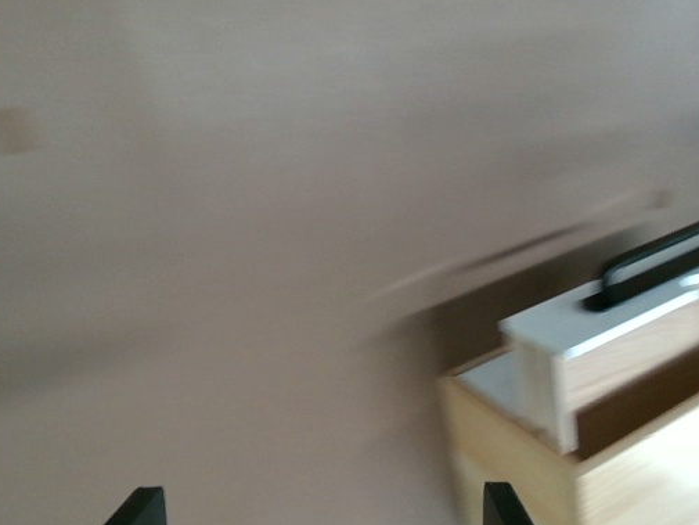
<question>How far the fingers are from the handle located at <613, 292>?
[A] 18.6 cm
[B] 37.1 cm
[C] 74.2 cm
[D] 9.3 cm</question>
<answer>B</answer>
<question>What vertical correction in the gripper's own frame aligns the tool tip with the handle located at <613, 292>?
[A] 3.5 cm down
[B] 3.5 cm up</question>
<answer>B</answer>
